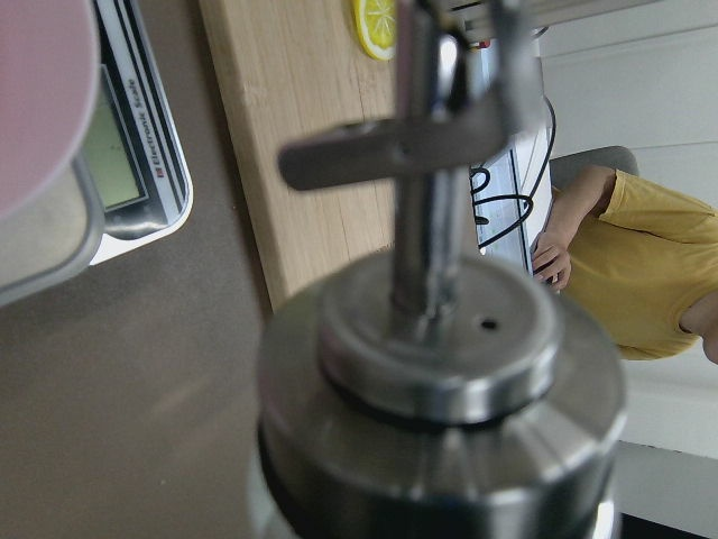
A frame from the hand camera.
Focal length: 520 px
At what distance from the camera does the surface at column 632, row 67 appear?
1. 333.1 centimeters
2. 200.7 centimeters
2. 200.7 centimeters
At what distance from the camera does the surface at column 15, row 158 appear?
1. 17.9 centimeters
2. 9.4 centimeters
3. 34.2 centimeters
2. 9.4 centimeters
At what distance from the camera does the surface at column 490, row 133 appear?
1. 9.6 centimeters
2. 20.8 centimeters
1. 9.6 centimeters
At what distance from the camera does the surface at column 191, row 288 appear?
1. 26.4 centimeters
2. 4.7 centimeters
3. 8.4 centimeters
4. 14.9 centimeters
1. 26.4 centimeters
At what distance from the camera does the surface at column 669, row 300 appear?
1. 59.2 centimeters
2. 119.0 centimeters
2. 119.0 centimeters
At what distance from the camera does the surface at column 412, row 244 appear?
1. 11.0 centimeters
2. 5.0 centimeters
1. 11.0 centimeters
